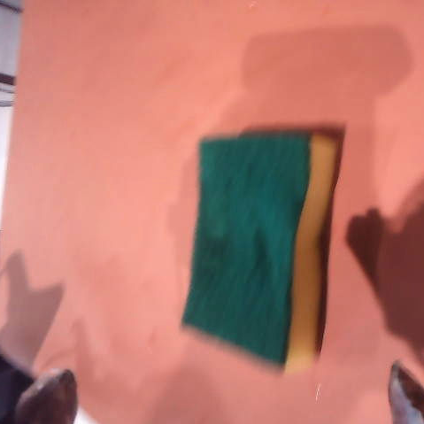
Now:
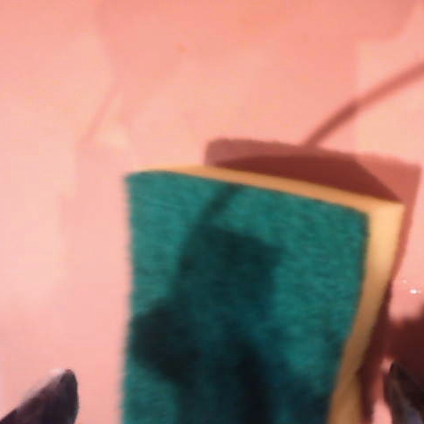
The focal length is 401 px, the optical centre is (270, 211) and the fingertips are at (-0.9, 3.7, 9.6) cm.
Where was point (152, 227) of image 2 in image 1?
[211, 166]
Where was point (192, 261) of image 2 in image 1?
[230, 181]
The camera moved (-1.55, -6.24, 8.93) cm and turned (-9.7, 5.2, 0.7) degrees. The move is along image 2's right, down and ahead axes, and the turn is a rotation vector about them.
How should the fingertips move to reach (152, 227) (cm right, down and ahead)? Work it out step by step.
Match in image 1: (211, 166)
Lens distortion: small
Corrected for the turn = (211, 166) rotated by (9.7, -5.2, -0.7) degrees = (169, 95)
Shift in y = 95 - 227 = -132 px
Pixels from centre = 95 - 211 = -116 px
Depth = (focal length * move down - pixels from centre * move ahead) / shift = (401 * (-6.24) - (-116) * 8.93) / (-132) = (-2502.24 - (-1035.88)) / (-132) = -1466.36 / (-132) = 11.1 cm
Right of the camera = (x - centre x) * depth / focal length = (152 - 270) * 11.1 / 401 = -3.3 cm
Down from the camera = (y - centre y) * depth / focal length = (227 - 211) * 11.1 / 401 = 0.4 cm
From the fingertips = (right, down, depth) - fingertips = (-3.3, 0.4, 11.1) - (-0.9, 3.7, 9.6) = (-2.4, -3.3, 1.5) cm
Between the fingers? no
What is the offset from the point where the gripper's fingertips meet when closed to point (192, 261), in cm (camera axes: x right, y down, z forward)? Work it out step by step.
Match in image 1: (230, 181)
Lens distortion: small
Corrected for the turn = (230, 181) rotated by (9.7, -5.2, -0.7) degrees = (190, 111)
Shift in y = 111 - 261 = -150 px
Pixels from centre = 111 - 211 = -100 px
Depth = (focal length * move down - pixels from centre * move ahead) / shift = (401 * (-6.24) - (-100) * 8.93) / (-150) = (-2502.24 - (-893)) / (-150) = -1609.24 / (-150) = 10.7 cm
Right of the camera = (x - centre x) * depth / focal length = (192 - 270) * 10.7 / 401 = -2.1 cm
Down from the camera = (y - centre y) * depth / focal length = (261 - 211) * 10.7 / 401 = 1.3 cm
From the fingertips = (right, down, depth) - fingertips = (-2.1, 1.3, 10.7) - (-0.9, 3.7, 9.6) = (-1.2, -2.4, 1.1) cm
Between the fingers? no
